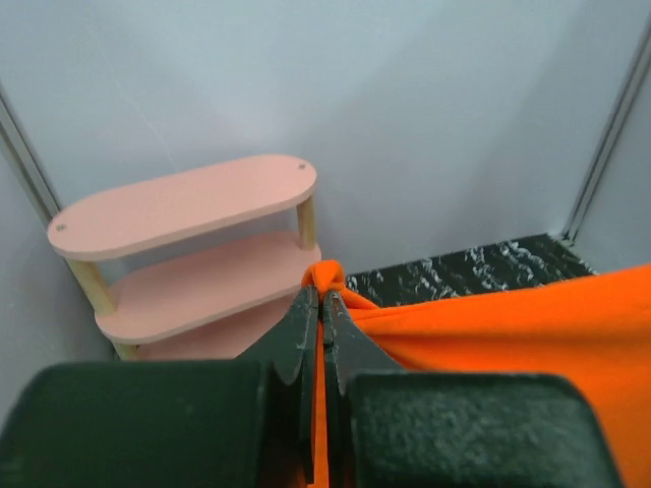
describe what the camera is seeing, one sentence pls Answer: A dark gripper is pinching a piece of bright orange cloth, with a pink tiered shelf and a black marble-patterned surface in front of a pale wall behind it.
Estimate depth: the spot at [171, 54]. Answer: 23.7 inches
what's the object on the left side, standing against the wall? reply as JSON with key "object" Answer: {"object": "pink tiered shelf with light wooden posts"}
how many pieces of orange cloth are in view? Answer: just one
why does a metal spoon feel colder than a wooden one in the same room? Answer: Metal conducts heat away from your hand faster than wood does, so it feels colder even at the same temperature.
Distance of the spot at [587, 195] from the lens? Answer: 40.2 inches
What's the additional depth of the spot at [47, 298] compared with the orange tuft at [328, 275]? Answer: 19.3 inches
Which has the larger distance to the camera, the spot at [495, 207] or the spot at [349, 158]? Answer: the spot at [495, 207]
